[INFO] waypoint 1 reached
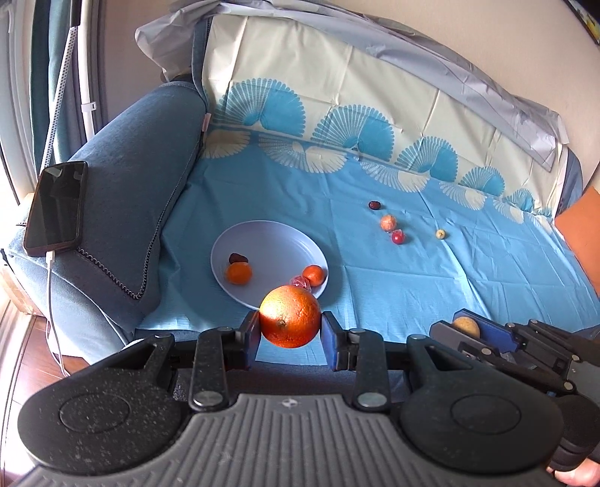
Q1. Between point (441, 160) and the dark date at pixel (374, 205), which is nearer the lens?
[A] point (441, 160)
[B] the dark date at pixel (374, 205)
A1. B

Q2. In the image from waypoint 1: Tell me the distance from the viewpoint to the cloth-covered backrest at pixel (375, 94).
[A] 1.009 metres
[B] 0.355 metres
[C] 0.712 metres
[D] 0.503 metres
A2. C

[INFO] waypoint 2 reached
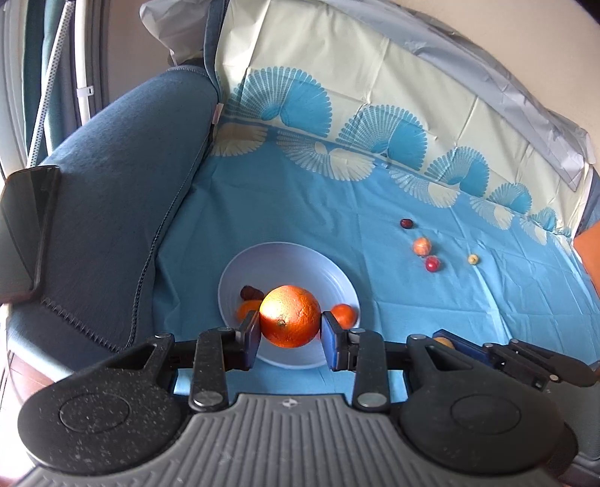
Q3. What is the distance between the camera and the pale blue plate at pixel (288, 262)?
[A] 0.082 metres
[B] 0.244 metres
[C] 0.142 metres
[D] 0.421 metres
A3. D

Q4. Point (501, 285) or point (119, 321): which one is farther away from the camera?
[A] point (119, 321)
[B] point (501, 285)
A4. B

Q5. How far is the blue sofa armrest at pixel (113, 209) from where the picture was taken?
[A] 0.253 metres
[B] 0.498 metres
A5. A

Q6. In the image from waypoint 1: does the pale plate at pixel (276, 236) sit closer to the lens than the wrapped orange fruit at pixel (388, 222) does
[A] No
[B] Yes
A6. B

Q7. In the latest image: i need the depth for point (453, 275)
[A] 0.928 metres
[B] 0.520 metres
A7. B

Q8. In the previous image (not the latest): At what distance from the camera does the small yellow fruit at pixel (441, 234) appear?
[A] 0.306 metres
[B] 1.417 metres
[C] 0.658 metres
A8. C

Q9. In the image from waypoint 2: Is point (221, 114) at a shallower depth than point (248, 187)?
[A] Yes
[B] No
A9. B

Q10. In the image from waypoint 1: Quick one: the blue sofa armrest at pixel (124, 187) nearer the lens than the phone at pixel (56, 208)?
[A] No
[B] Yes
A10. A

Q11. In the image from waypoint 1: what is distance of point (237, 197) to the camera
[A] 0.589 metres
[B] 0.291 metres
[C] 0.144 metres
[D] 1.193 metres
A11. A

